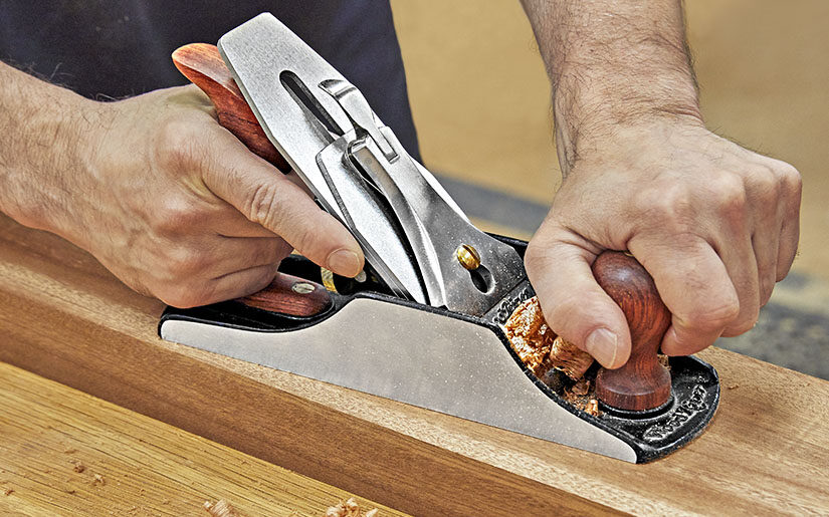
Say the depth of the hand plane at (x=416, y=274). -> Approx. 0.563m
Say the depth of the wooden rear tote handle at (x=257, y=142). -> Approx. 0.579m
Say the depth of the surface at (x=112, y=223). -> Approx. 0.602m
